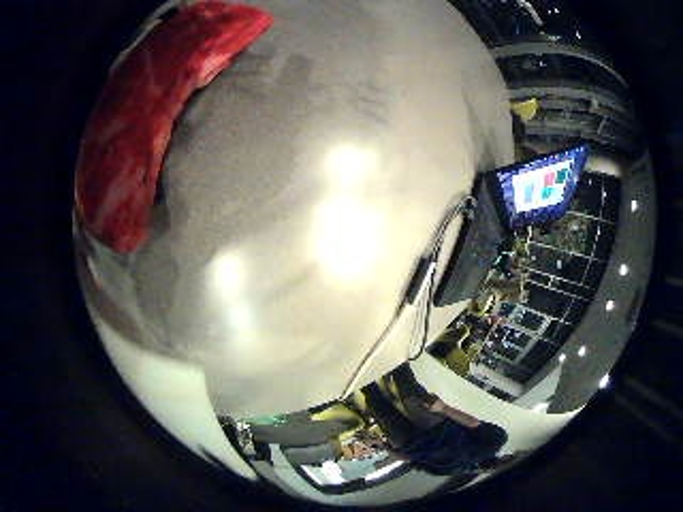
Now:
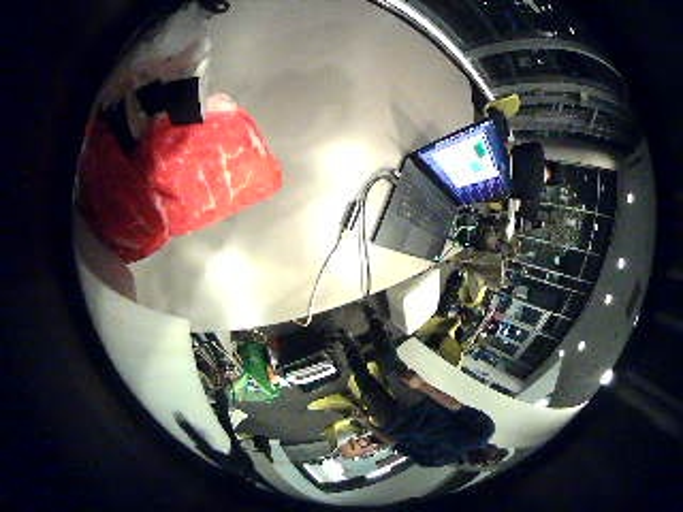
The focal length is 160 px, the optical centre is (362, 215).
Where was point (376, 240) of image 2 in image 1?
[441, 299]
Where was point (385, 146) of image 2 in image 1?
[461, 160]
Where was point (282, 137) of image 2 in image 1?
[301, 129]
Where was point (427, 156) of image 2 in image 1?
[506, 179]
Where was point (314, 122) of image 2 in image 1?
[372, 103]
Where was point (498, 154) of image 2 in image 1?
[571, 184]
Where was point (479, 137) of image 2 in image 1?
[566, 165]
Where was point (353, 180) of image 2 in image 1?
[427, 220]
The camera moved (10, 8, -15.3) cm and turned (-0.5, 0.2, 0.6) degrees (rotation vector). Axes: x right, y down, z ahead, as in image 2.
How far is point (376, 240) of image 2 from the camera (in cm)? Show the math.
Match in image 1: (441, 299)
Lens distortion: too large to triangulate
Depth by eye ≈ 38.7 cm
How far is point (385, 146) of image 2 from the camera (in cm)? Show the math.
Match in image 1: (461, 160)
Lens distortion: too large to triangulate
Depth by eye ≈ 37.3 cm
